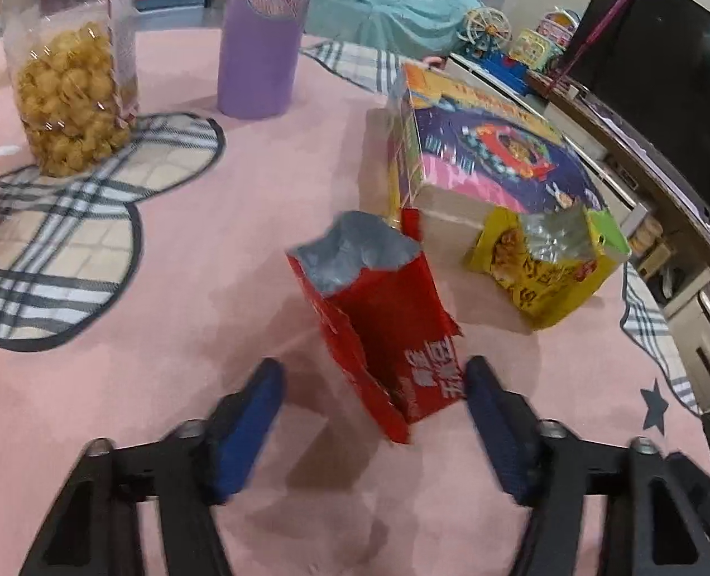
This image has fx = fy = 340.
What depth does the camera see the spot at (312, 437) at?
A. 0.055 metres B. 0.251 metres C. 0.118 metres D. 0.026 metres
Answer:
C
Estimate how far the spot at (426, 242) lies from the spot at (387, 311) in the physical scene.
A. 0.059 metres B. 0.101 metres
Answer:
B
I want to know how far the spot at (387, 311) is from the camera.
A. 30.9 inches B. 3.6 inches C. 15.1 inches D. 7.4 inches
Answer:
B
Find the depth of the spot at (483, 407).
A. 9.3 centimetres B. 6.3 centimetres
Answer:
A
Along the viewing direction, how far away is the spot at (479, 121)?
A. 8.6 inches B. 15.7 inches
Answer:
A
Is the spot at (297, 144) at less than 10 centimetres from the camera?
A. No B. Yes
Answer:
A
